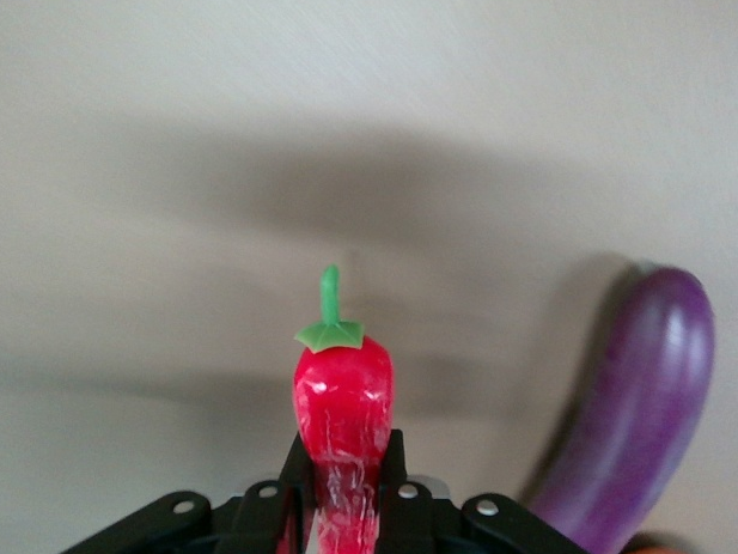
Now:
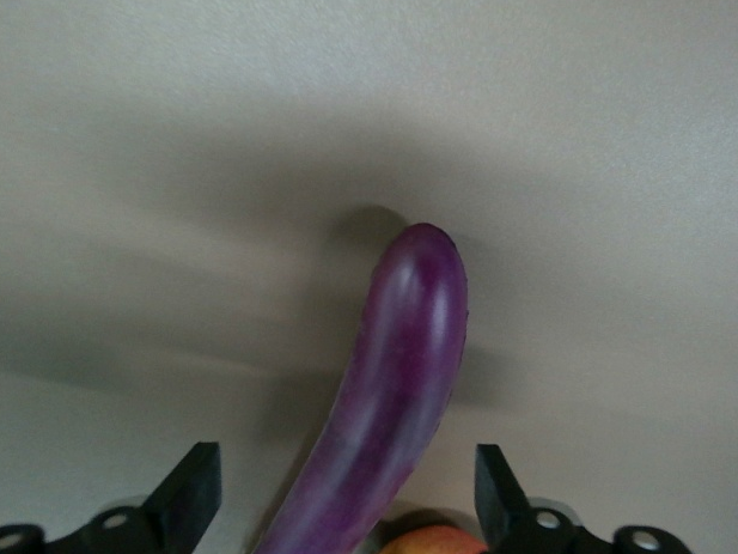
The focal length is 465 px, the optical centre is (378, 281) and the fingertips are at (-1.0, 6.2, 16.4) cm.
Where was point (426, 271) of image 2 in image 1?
[687, 313]
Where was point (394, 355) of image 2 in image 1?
[656, 392]
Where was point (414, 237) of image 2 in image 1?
[667, 282]
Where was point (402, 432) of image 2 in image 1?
[661, 463]
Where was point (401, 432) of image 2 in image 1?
[660, 463]
